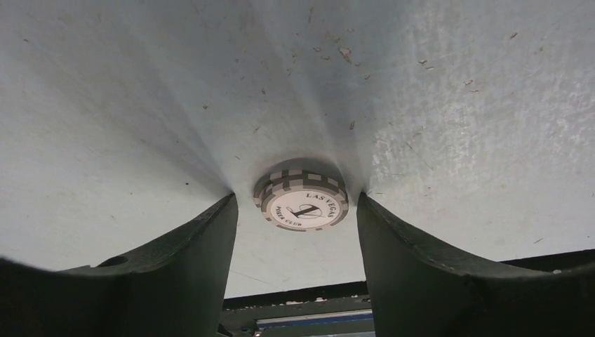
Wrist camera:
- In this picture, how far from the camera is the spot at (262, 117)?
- About 10.9 cm.
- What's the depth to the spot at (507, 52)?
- About 8.9 cm.
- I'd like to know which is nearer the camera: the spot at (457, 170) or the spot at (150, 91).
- The spot at (150, 91).
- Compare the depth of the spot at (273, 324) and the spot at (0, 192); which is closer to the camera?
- The spot at (0, 192).
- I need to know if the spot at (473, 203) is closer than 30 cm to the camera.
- Yes.
